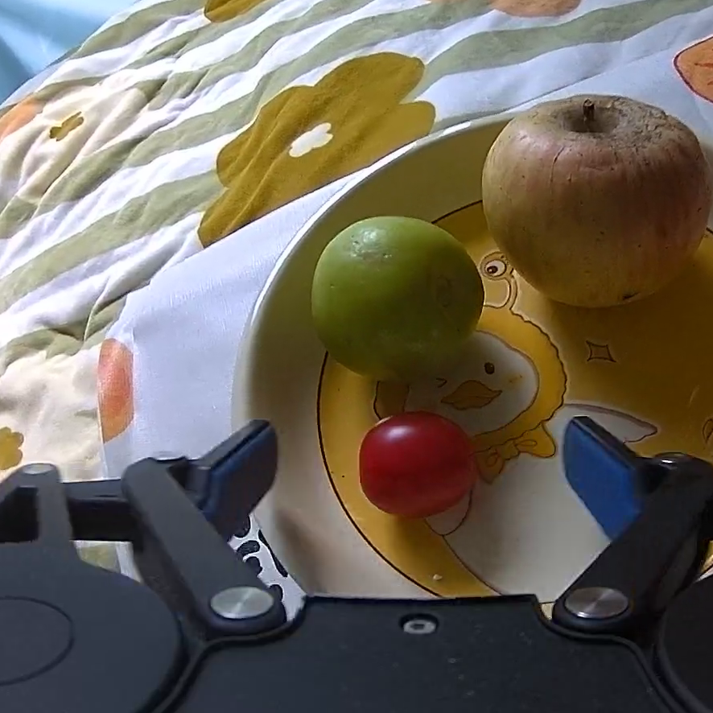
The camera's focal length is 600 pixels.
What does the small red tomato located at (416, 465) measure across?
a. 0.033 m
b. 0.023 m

a

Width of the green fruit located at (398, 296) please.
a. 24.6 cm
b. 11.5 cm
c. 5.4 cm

c

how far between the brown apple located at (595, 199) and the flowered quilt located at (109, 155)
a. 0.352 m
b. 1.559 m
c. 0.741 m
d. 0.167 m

c

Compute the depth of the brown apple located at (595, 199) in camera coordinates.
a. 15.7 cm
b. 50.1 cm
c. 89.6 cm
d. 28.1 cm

a

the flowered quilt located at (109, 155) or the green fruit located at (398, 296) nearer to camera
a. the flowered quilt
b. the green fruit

b

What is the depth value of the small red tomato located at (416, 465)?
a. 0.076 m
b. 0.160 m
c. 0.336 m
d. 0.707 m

b

